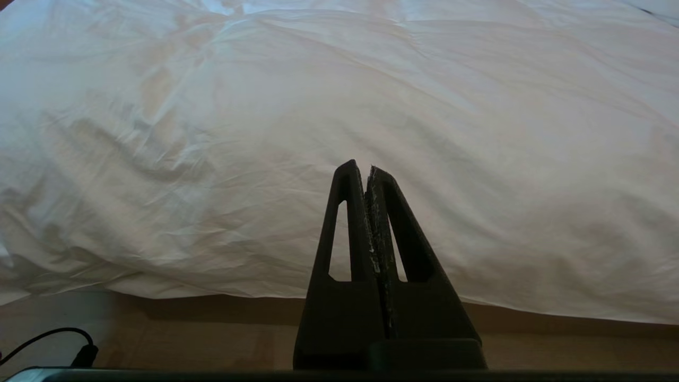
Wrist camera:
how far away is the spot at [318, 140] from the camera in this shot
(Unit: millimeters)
Roughly 379 millimeters
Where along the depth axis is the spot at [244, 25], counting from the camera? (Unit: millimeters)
Roughly 530 millimeters
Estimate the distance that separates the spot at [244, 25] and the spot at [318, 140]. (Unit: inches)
Roughly 11.0 inches
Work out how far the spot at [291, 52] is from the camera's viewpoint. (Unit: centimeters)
Roughly 45.8 centimeters
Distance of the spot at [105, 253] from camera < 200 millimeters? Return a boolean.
False
